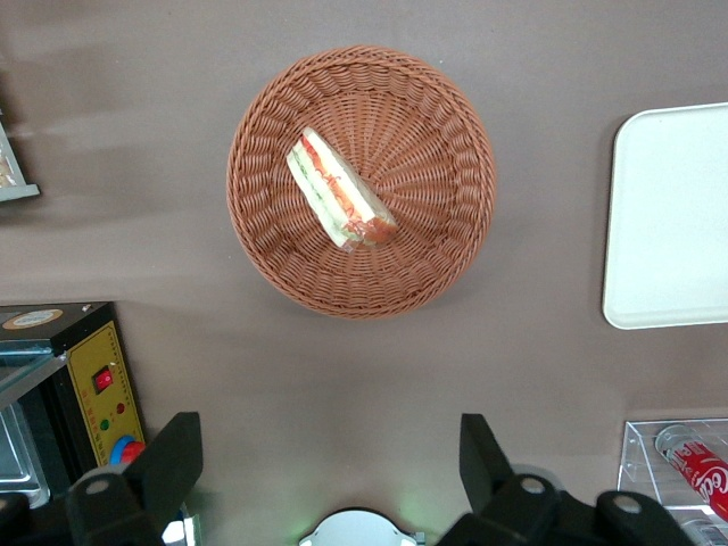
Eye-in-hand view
(1) Which is further into the scene, pixel (471, 299) or pixel (222, 29)?
Solution: pixel (471, 299)
(2) What's the range from the camera to the wicker basket at (456, 138)? [cm] Digits only.
Solution: 47.9
(3) From where this photo was taken, how far away is pixel (107, 391)? [cm] Digits only.
Solution: 56.9
(4) What distance is there between the sandwich at (338, 192) and the wicker basket at (456, 138)? [cm] Digits only.
Solution: 15.1
